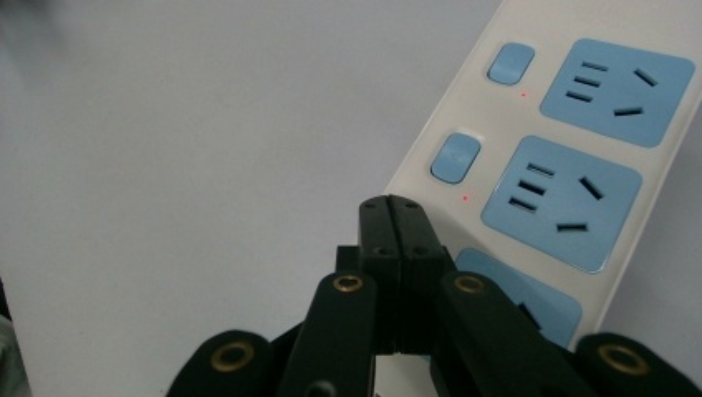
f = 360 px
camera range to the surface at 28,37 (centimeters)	28
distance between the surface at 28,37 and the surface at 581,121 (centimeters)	38
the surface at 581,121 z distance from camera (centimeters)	11
